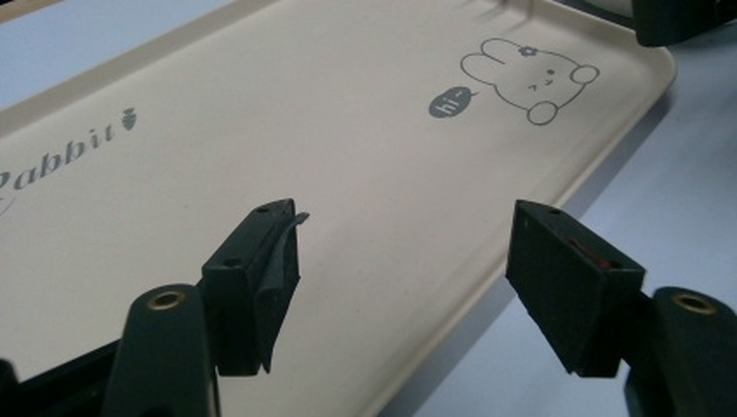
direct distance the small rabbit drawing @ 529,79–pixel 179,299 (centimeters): 27.0
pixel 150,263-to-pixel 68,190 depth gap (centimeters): 3.3
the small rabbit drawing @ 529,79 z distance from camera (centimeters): 26.6
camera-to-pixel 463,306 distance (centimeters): 18.7
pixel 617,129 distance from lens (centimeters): 23.8
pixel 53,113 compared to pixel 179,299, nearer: pixel 179,299
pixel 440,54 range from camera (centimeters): 28.5
